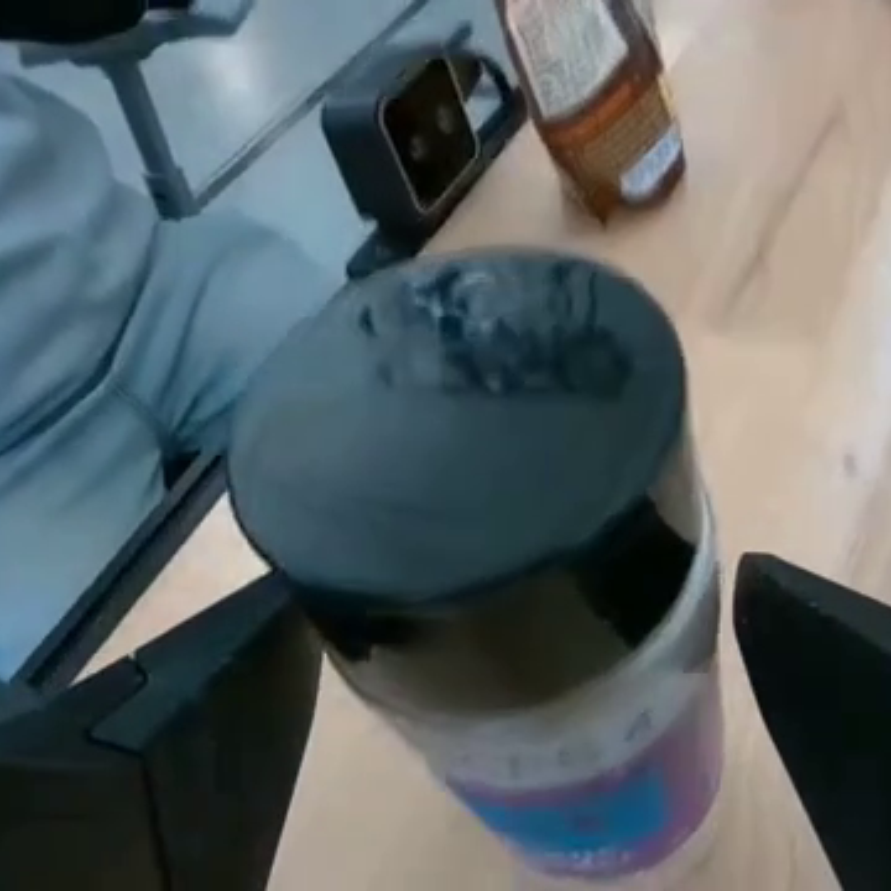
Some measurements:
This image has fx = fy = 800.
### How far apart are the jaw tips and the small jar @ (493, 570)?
Estimated at 1.9 inches.

